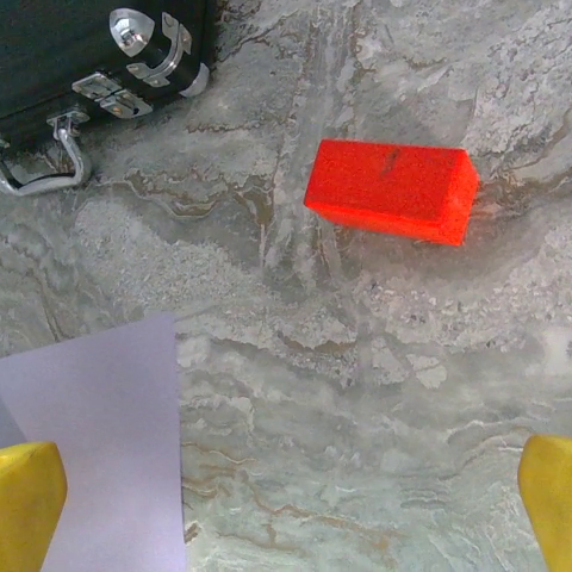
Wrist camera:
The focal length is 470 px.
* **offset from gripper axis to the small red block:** 4.4cm right, 3.1cm up
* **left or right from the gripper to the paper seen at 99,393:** left
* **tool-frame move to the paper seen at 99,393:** 11.5cm left, 10.7cm down, 15.8cm forward
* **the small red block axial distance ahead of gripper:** 9.8cm
